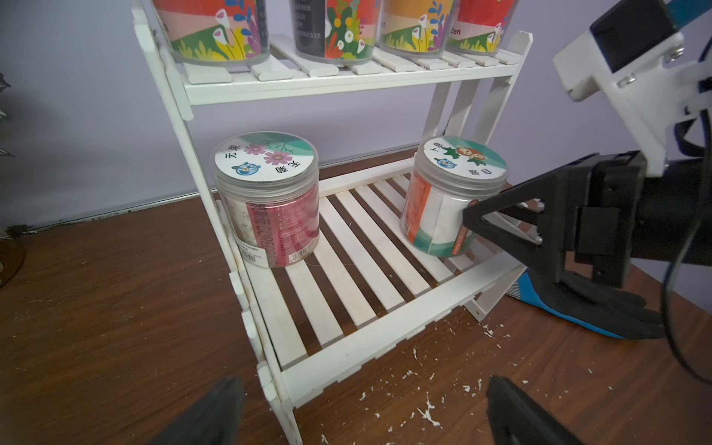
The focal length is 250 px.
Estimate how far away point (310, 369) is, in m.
0.167
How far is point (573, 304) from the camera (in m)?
0.390
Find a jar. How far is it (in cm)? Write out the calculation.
Position in the image: (265, 164)
Endpoints: (222, 201), (318, 198)
Size in the image = sqrt((318 - 222)^2 + (201 - 198)^2) = 96 px
Physical size: about 7.4 cm
Depth = focal length * physical size / size in the image = 250 * 7.4 / 96 = 19.3 cm
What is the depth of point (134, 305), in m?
0.337
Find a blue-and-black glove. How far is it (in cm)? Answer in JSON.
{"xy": [609, 311], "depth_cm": 38.4}
